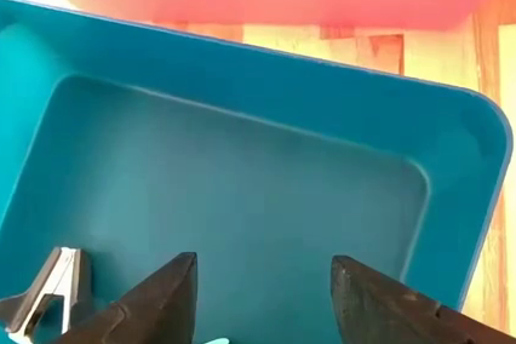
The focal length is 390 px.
To centre the metal-jawed stapler remover by extending the frame, which side should I extend, left or right?
left

If someone accidentally deleted half the image and the metal-jawed stapler remover vanished, which half went, left or right?
left

